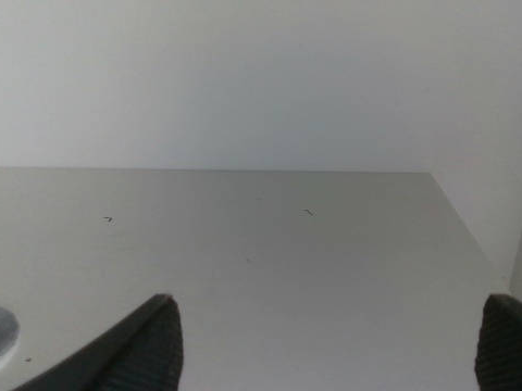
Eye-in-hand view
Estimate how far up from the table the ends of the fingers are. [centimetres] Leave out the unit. 17.2
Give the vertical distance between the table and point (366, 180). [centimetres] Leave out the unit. 0.0
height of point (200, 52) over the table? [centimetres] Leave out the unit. 15.6
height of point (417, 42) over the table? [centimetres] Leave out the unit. 17.4
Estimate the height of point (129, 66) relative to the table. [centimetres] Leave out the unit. 13.8
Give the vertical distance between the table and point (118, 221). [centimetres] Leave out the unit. 0.0
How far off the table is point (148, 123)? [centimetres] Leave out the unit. 6.6
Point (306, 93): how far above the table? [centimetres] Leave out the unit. 10.9
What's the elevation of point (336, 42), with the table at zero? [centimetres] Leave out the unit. 17.2
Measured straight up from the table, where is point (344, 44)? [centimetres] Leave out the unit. 16.9
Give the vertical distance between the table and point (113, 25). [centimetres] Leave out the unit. 18.5
